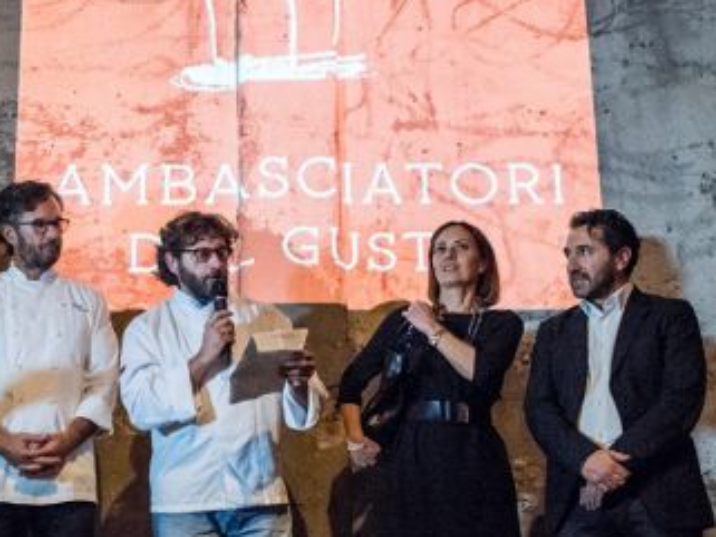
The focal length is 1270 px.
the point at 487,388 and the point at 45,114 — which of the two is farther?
the point at 45,114

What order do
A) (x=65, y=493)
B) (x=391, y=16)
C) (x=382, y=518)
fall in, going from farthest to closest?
(x=391, y=16) → (x=382, y=518) → (x=65, y=493)

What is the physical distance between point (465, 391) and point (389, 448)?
328 millimetres

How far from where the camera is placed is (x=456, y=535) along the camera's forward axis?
12.3ft

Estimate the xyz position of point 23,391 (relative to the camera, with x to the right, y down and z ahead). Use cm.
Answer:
(-99, 36, 367)

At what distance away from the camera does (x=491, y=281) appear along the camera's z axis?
4143mm

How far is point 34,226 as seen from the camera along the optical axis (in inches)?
146

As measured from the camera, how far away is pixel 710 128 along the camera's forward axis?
17.0 feet

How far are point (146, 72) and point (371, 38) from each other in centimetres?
90

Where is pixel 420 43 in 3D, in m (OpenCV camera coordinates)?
(0.24, -0.89, 5.16)

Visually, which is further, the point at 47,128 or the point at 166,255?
the point at 47,128

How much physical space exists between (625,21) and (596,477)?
232 centimetres

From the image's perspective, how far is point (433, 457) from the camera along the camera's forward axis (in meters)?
3.83

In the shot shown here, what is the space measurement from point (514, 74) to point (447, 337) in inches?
65.9

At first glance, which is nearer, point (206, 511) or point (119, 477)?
point (206, 511)

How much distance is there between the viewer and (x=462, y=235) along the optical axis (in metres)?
4.09

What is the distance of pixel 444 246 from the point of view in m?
4.08

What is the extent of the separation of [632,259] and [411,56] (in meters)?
1.54

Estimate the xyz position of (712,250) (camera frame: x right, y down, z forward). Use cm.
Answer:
(133, -6, 504)

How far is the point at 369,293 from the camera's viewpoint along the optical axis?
4.79 m

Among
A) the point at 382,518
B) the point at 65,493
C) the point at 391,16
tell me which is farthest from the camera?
the point at 391,16

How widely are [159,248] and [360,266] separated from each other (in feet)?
3.65

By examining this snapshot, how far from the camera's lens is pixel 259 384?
11.7ft
